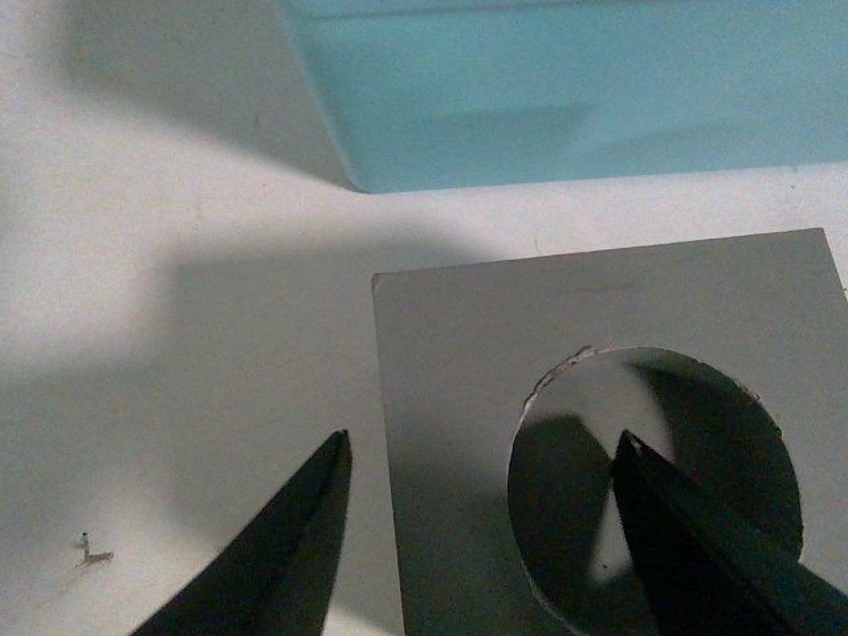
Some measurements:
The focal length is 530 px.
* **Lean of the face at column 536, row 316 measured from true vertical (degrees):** 88 deg
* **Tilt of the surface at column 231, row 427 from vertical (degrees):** 90 deg
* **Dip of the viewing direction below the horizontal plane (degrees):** 75 deg
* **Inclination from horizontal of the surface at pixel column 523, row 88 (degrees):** 84 deg
